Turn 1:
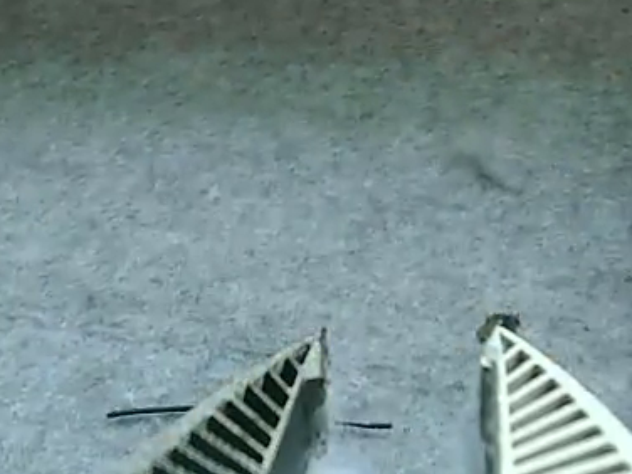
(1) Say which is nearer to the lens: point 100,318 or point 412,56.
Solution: Point 100,318.
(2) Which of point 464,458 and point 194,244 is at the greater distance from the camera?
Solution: Point 194,244.
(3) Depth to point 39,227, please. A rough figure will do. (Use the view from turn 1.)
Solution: Around 37 centimeters.
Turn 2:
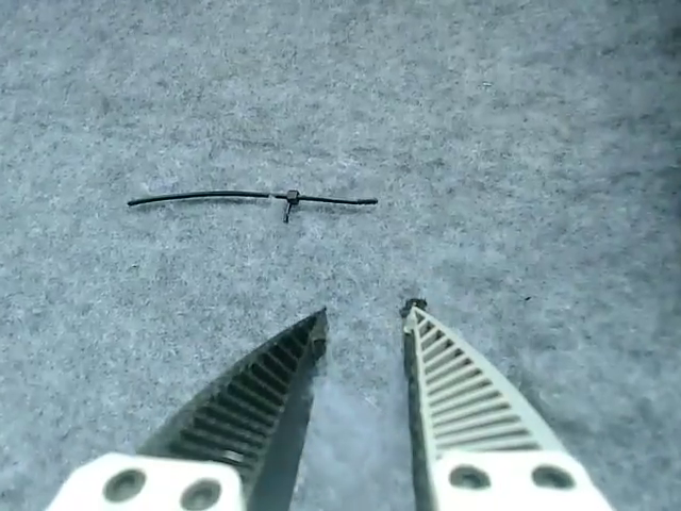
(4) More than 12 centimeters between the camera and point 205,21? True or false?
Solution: True.
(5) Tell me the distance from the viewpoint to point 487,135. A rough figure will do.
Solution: Around 19 centimeters.
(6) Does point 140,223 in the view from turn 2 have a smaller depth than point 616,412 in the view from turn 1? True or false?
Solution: True.
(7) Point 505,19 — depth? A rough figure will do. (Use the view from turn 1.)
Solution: Around 40 centimeters.
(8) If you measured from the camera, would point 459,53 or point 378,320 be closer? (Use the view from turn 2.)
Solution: Point 378,320.
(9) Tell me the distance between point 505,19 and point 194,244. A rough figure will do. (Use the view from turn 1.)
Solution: Around 20 centimeters.
